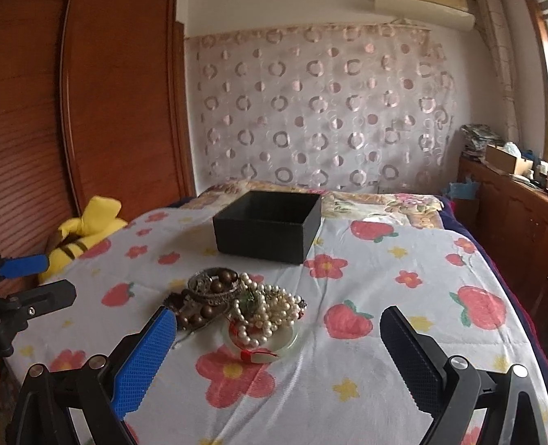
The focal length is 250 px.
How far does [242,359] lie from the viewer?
0.604ft

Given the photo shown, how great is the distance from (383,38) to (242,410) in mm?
2305

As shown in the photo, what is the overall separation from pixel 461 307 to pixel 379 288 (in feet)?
0.341

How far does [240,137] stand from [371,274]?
6.860 ft

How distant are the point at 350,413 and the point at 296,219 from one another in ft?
1.028

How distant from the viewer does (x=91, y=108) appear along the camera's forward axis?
28.52 inches

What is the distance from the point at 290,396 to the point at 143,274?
0.256 m

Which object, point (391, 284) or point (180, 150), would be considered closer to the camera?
point (391, 284)

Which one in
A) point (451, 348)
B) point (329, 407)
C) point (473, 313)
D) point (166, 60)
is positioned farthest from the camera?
point (166, 60)

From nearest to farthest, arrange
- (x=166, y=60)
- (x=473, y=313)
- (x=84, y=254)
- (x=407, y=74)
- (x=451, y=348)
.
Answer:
1. (x=451, y=348)
2. (x=473, y=313)
3. (x=84, y=254)
4. (x=166, y=60)
5. (x=407, y=74)

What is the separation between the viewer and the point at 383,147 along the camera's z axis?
188.1cm

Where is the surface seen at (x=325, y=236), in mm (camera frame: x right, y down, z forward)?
(79, 21, 383)

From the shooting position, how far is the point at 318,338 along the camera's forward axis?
0.672ft

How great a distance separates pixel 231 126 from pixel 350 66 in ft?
3.783

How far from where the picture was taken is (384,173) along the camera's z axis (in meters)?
1.963

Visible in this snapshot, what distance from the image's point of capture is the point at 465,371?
0.048 metres

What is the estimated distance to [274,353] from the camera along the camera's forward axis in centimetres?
19.3

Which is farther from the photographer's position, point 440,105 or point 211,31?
point 211,31

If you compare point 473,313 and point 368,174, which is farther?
point 368,174

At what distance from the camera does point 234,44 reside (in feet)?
5.944

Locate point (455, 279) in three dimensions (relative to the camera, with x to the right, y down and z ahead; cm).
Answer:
(23.3, 6.9, 25.7)

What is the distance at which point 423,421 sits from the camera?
11.2 centimetres

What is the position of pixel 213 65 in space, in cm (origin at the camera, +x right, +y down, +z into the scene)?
(-55.6, -144.6, 192.9)
